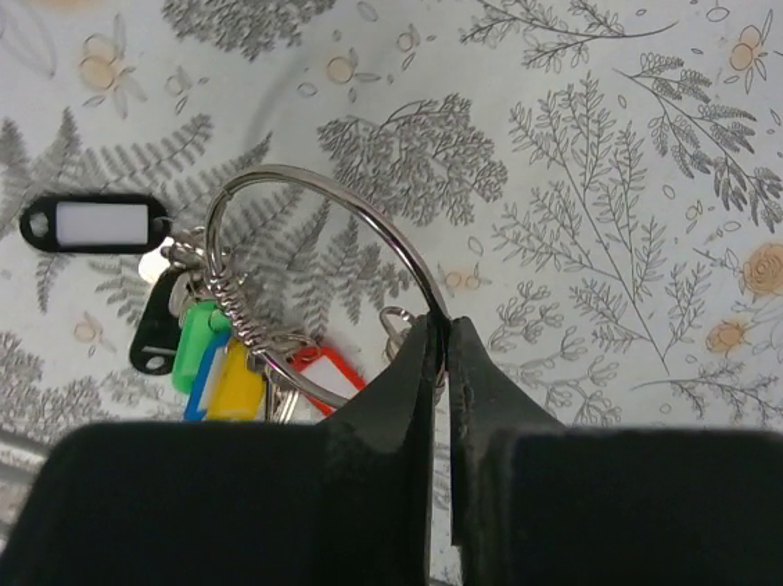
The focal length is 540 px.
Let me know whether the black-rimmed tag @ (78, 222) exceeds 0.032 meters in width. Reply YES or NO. NO
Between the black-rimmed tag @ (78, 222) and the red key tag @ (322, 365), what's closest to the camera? the black-rimmed tag
